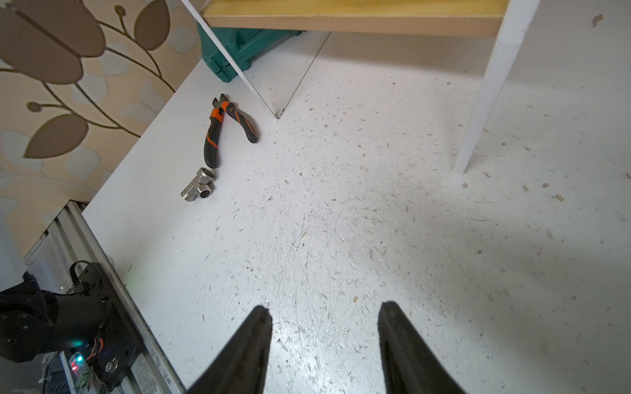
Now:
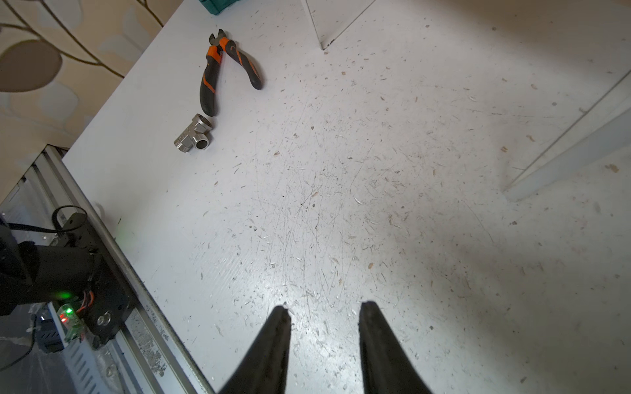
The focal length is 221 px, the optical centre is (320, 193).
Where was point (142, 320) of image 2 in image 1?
[147, 365]
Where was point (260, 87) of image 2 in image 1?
[256, 140]
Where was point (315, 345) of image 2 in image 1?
[307, 381]
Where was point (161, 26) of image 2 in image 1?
[173, 91]
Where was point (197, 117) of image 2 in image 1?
[201, 171]
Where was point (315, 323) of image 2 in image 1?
[306, 359]
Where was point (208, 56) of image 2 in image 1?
[211, 117]
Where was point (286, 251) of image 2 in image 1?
[279, 288]
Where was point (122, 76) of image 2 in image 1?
[139, 135]
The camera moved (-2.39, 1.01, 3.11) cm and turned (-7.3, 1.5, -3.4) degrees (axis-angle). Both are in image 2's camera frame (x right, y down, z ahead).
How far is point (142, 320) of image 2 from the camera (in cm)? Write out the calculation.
Match in image 1: (147, 365)
Lens distortion: small, but non-square pixels can throw off triangulation
Depth ≈ 26.9 cm
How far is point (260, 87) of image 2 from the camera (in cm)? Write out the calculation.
Match in image 1: (256, 140)
Lens distortion: small, but non-square pixels can throw off triangulation
Depth ≈ 31.5 cm
